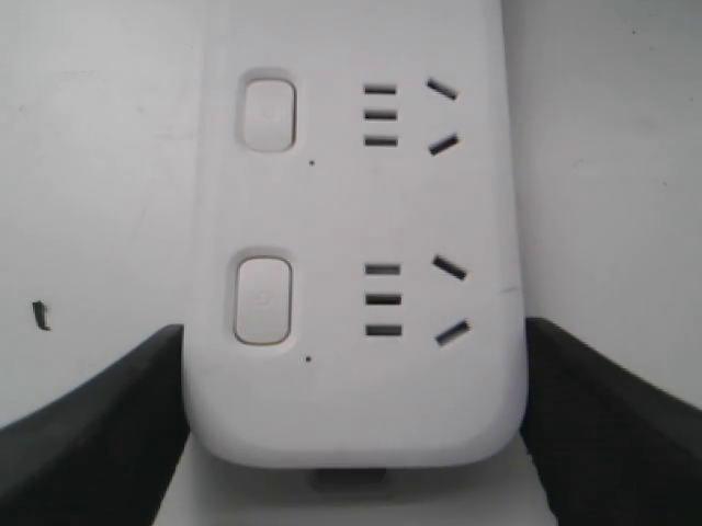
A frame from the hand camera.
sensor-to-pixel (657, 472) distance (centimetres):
7.2
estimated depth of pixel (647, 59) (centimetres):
16.3
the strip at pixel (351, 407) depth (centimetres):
10.1
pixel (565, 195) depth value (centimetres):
15.1
